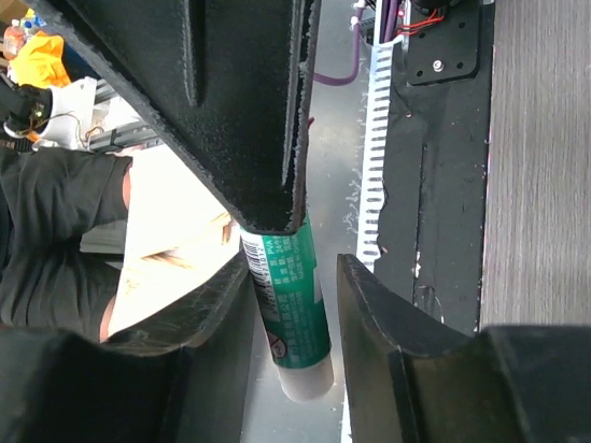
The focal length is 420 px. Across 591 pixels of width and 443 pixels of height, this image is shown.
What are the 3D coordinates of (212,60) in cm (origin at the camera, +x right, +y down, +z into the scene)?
(-1.6, -3.2, 8.2)

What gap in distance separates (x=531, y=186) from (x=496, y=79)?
0.342ft

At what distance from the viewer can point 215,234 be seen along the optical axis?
567mm

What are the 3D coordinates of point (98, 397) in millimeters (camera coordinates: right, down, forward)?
(-20, 18, 44)

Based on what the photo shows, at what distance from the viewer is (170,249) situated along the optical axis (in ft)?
2.057

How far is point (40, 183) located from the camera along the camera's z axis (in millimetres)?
822

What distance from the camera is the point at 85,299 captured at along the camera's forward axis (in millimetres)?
842

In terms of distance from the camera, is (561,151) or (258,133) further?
(561,151)

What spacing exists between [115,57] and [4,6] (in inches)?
134.86

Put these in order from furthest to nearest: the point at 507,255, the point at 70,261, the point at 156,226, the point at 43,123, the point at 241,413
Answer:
the point at 70,261, the point at 43,123, the point at 156,226, the point at 507,255, the point at 241,413

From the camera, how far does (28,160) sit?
2.709ft

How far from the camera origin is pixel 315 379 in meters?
0.132

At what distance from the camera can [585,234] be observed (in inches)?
12.44

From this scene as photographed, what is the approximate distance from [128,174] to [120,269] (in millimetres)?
253

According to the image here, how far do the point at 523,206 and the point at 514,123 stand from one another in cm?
7.4

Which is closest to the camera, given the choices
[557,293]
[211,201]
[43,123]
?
[557,293]

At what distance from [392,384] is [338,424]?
0.422m

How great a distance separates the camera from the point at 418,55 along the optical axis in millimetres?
417

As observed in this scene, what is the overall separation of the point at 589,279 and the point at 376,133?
9.21 inches

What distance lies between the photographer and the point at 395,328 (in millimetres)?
80

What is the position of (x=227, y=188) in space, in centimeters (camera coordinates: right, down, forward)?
(-1.5, -0.7, 9.5)

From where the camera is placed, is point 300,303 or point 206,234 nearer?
point 300,303

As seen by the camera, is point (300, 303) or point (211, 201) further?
point (211, 201)
